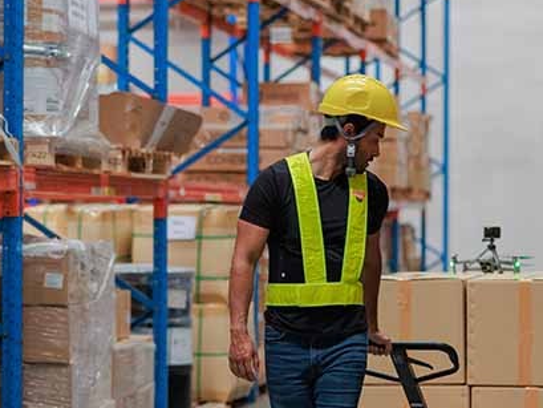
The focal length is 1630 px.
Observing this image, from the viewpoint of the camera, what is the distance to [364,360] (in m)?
5.70

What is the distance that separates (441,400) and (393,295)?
0.50 m

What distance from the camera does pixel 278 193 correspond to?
5.70 metres

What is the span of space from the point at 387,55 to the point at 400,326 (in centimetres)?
1178

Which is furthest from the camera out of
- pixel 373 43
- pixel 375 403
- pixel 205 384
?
pixel 373 43

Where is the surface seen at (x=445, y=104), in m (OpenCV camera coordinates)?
(2.48, -1.42, 23.45)

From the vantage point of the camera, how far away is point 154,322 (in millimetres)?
10456

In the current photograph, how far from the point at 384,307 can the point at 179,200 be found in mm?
4864

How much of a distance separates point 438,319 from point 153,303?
146 inches

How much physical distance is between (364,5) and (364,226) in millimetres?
11075

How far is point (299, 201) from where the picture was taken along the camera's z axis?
569 centimetres

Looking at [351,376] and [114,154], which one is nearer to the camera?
[351,376]

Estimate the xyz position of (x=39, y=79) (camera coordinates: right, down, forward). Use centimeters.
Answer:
(-116, -62, 818)

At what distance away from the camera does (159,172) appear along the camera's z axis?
33.9 ft

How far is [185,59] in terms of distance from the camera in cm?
2307

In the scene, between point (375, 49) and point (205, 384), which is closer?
point (205, 384)

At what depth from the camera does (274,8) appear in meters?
15.6

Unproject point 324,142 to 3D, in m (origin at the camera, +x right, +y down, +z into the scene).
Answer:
(0.19, -0.22, 5.84)

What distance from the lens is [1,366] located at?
811 cm

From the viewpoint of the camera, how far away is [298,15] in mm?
14563

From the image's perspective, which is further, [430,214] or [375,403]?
[430,214]

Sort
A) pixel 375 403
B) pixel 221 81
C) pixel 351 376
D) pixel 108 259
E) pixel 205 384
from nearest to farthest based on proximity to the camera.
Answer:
pixel 351 376 → pixel 375 403 → pixel 108 259 → pixel 205 384 → pixel 221 81

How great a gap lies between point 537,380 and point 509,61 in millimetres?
18970
